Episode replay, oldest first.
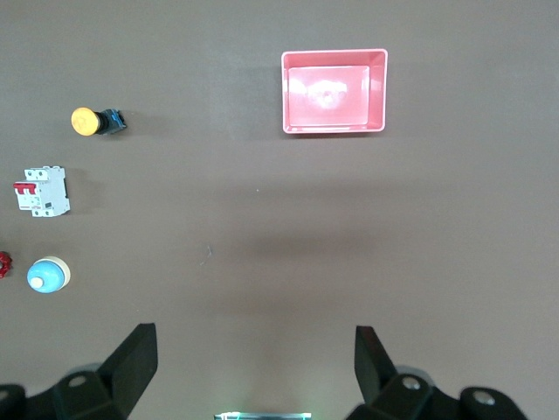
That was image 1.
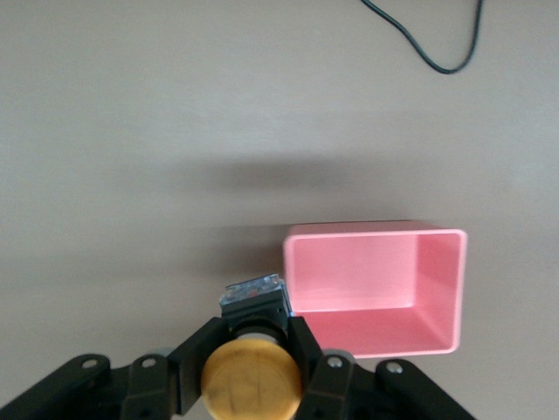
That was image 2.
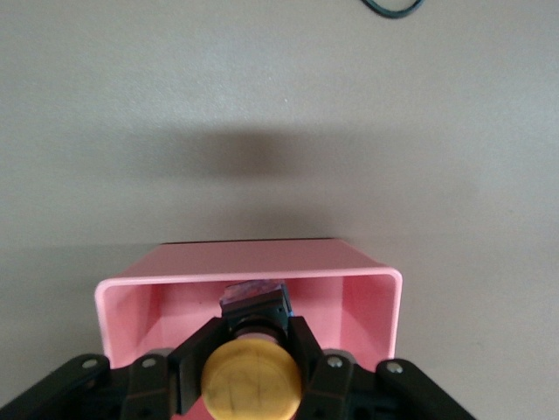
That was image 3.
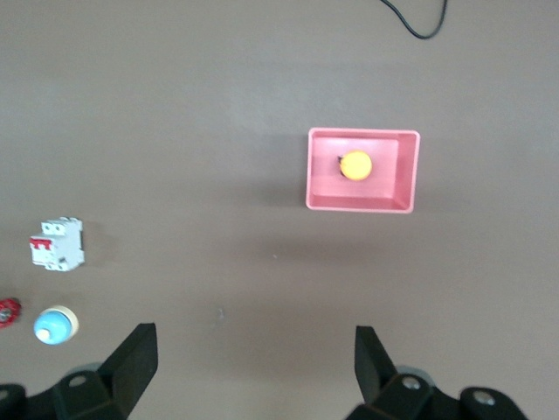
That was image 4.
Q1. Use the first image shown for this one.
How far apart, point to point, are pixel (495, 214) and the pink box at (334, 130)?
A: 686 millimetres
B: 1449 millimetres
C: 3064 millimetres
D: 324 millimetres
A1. D

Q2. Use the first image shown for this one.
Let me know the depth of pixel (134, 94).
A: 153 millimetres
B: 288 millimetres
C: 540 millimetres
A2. C

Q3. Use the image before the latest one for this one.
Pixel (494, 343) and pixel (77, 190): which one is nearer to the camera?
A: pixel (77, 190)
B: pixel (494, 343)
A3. A

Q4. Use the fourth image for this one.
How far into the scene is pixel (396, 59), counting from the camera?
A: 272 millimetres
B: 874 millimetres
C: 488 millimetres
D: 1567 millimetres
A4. C

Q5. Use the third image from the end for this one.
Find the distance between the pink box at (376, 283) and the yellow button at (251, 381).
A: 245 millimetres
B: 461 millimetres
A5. A

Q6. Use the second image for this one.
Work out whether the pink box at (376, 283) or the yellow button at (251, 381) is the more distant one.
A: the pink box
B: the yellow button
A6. A

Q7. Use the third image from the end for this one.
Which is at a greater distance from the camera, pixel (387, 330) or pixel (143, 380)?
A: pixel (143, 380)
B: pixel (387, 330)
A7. B

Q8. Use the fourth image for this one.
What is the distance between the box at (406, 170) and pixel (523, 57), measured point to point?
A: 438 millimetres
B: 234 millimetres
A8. B

